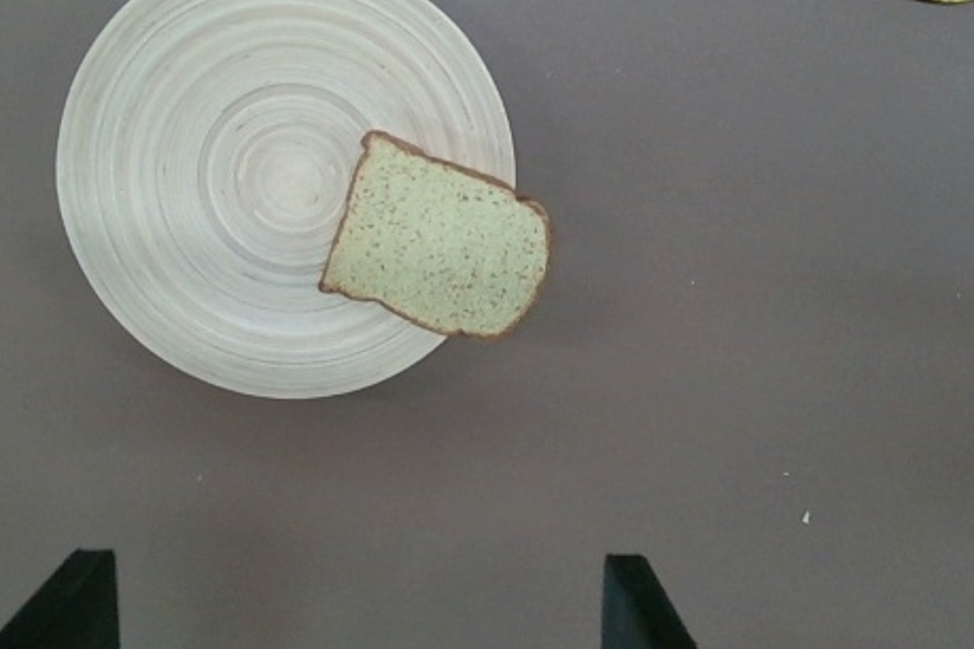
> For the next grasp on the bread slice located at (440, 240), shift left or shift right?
right
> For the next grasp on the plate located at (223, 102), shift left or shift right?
left
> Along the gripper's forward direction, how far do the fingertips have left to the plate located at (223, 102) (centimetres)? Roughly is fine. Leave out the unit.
40
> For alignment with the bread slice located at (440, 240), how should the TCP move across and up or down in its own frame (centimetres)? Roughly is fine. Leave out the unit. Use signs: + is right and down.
(3, -4)
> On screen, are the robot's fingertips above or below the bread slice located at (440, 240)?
below
